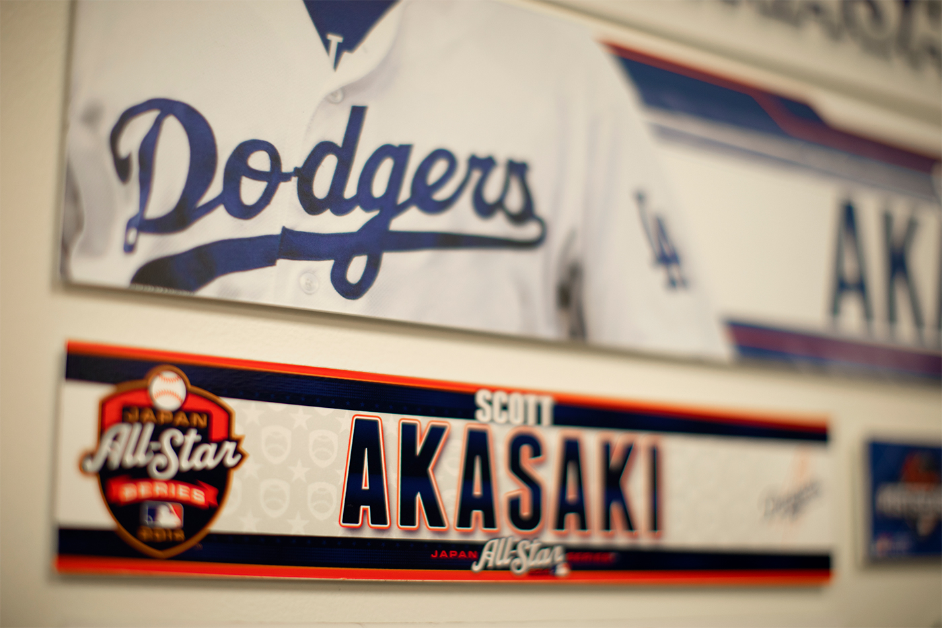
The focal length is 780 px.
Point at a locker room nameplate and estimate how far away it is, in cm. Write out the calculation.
Location: (423, 478)
Endpoints: (61, 456), (824, 506)
Apparent span = √((824 − 61)² + (506 − 456)²) = 765 px
Real span ≈ 42.0 cm
Depth = focal length × real span ÷ apparent span = 780 × 42.0 ÷ 765 = 42.8 cm
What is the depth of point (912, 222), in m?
0.592
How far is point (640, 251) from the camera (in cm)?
50.1
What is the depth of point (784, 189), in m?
0.555
